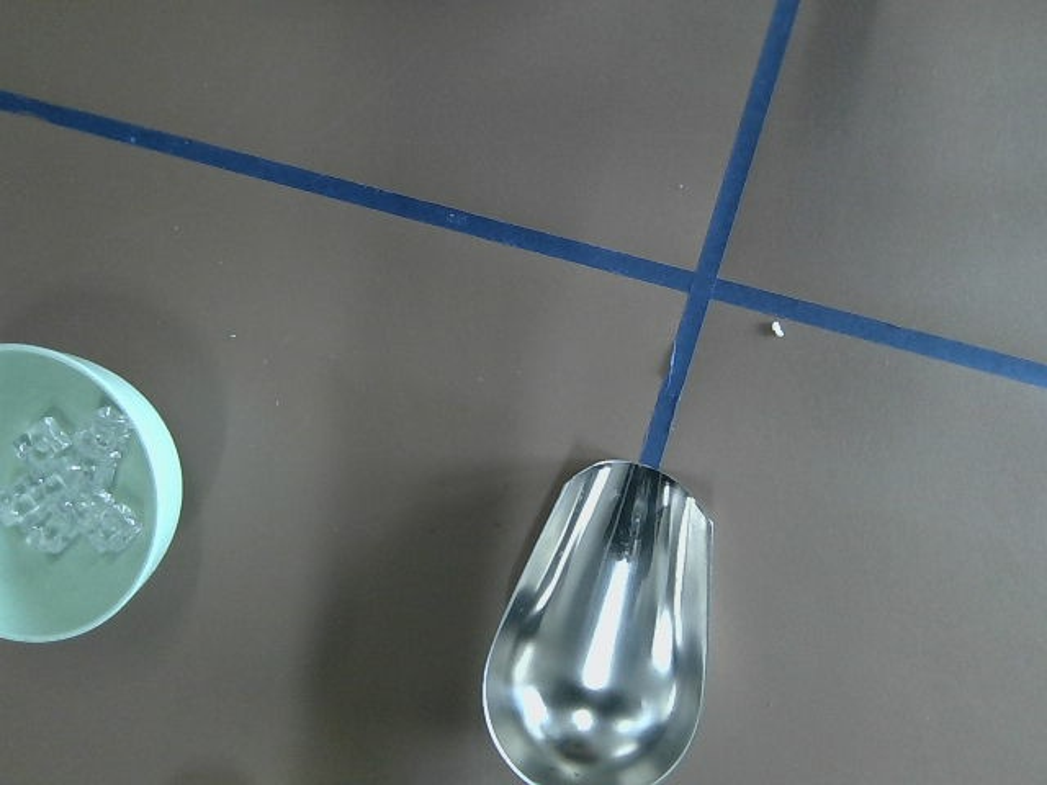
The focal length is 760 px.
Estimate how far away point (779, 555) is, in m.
0.363
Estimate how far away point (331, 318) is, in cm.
37.4
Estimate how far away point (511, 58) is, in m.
0.354
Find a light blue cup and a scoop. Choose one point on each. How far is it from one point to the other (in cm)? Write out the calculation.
Light blue cup: pixel (56, 597), depth: about 37.9 cm
Scoop: pixel (594, 674), depth: about 34.5 cm
Difference across the image: about 26.8 cm
Depth difference = 37.9 - 34.5 = 3.4 cm
Distance = sqrt(difference across the image^2 + depth difference^2) = sqrt(26.8^2 + 3.4^2) = 27.0 cm
